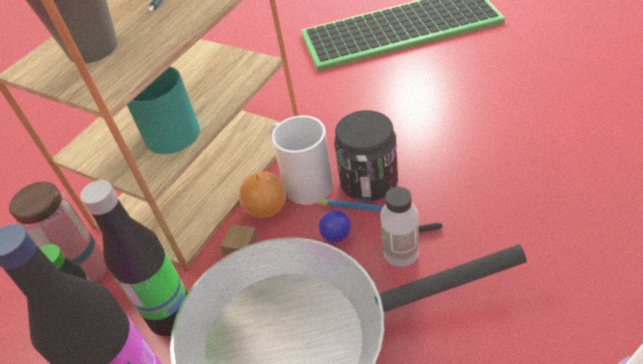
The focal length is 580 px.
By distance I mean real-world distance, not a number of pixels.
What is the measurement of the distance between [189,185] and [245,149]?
10.5 centimetres

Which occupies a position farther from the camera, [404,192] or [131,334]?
[404,192]

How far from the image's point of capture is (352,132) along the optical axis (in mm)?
755

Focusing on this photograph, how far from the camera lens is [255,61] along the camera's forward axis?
0.833m

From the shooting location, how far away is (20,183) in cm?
92.9

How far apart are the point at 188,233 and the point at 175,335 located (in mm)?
181

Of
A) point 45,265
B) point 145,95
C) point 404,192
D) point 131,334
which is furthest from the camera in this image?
point 145,95

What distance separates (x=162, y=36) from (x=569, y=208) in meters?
0.555

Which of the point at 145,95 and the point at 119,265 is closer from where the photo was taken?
the point at 119,265

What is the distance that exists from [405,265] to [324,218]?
119mm

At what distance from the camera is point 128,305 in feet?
2.429

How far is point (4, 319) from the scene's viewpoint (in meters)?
0.749

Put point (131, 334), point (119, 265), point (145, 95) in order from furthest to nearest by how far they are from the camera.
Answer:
point (145, 95) → point (119, 265) → point (131, 334)

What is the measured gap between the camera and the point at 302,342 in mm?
669

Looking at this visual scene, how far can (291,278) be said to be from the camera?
28.80 inches

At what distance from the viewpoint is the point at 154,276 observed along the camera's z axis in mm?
624

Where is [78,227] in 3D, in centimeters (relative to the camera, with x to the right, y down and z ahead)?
(-30.1, 5.6, 71.4)

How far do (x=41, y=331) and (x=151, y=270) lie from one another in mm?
150

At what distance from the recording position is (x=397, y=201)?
660mm

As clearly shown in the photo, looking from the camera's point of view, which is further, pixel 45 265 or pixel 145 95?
pixel 145 95

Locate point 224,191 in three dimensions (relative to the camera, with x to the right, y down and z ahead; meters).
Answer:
(-0.143, 0.014, 0.846)

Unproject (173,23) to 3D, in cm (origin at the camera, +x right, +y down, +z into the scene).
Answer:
(-17.4, -18.7, 67.8)

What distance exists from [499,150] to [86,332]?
1.990 feet
